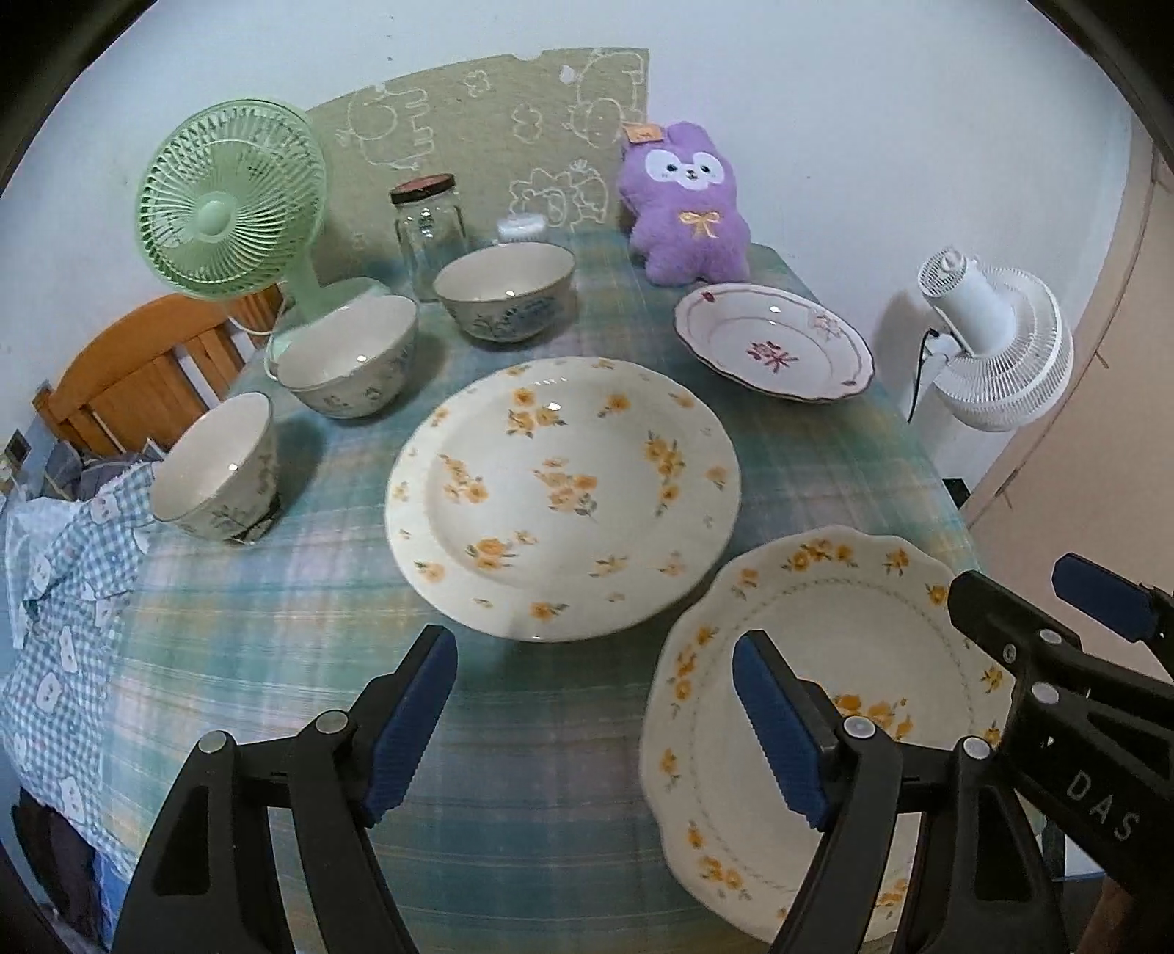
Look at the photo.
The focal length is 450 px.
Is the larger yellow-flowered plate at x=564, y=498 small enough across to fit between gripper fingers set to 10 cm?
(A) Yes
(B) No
B
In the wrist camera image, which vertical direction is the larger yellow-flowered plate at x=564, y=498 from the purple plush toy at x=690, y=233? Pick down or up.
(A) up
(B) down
B
